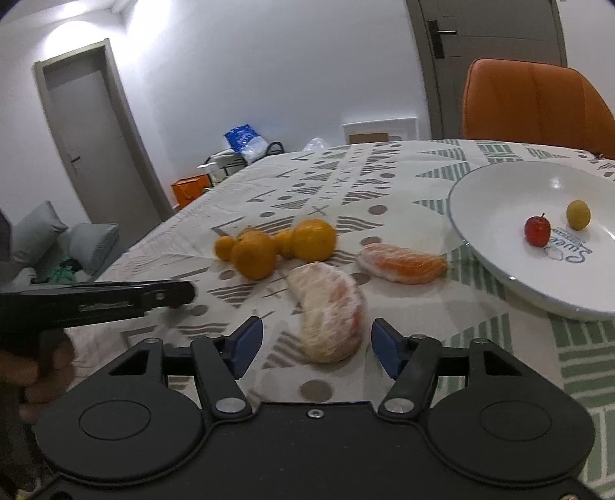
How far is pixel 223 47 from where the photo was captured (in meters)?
1.56

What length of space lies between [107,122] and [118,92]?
0.31 m

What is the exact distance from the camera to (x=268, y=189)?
1.367ft

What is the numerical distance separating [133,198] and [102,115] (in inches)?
35.10

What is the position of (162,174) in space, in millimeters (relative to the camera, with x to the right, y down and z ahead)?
(-1497, -772, 2447)

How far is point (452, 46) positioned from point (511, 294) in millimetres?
1575

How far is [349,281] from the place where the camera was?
17.8cm

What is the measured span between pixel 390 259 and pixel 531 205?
16.1cm

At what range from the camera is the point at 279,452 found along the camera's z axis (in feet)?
0.14

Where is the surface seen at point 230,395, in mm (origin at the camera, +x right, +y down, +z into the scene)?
(-20, 33, 60)

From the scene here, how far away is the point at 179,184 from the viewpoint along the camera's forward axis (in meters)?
2.35

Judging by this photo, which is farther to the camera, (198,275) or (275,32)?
(275,32)

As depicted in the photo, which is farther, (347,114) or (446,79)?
(347,114)

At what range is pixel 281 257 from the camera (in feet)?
0.86

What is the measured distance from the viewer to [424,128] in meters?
1.46

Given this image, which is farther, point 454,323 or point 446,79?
point 446,79

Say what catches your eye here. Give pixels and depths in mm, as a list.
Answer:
- peeled segment [330, 315]: 160 mm

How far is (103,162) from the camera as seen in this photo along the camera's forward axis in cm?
198.1
